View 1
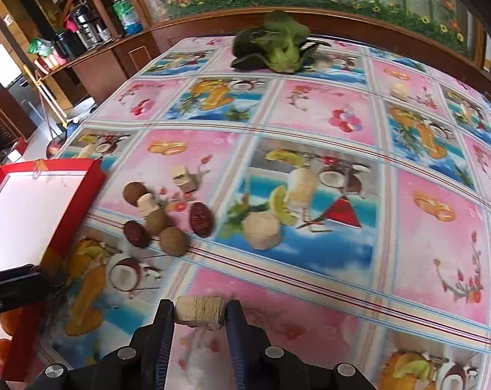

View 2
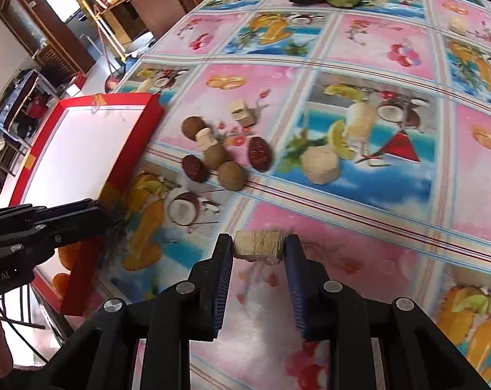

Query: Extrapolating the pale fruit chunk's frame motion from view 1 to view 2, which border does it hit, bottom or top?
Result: top
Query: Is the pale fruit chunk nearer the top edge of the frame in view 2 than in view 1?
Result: yes
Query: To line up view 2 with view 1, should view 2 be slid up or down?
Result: down
